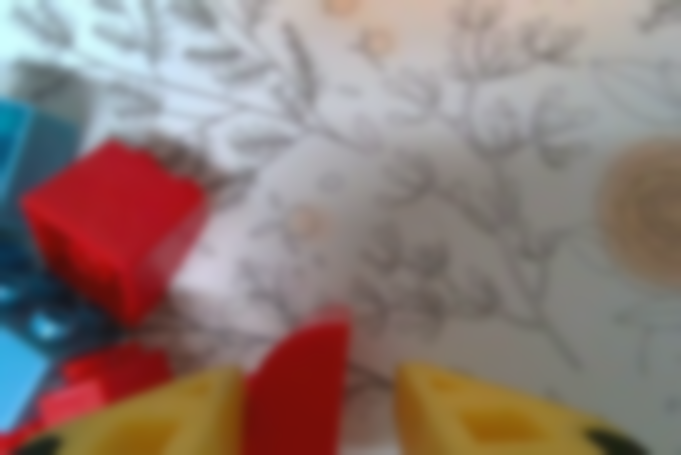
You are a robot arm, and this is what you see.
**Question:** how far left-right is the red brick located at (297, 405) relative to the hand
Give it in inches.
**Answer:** 0.2in to the left

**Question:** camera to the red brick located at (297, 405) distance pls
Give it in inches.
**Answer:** approximately 3.7in

